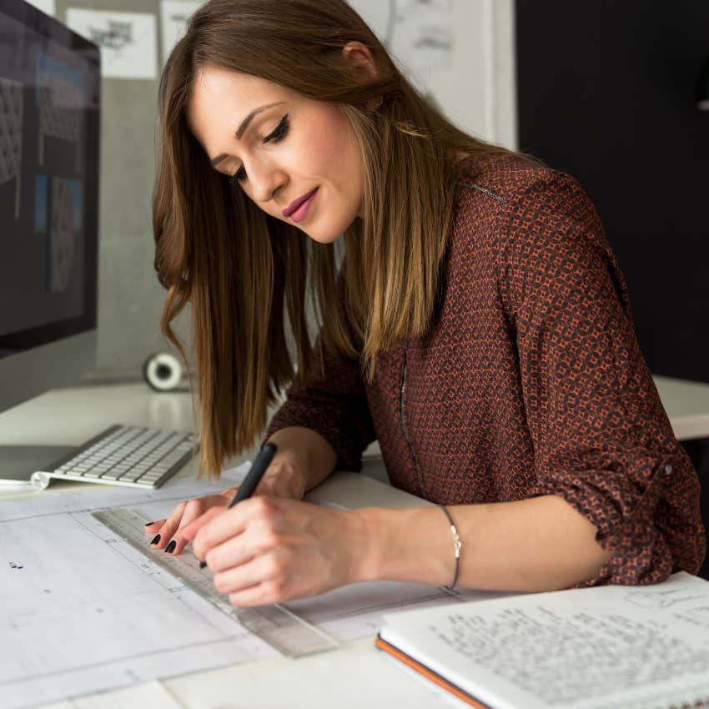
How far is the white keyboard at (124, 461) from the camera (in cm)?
133.9
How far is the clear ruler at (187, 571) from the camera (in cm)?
78.2
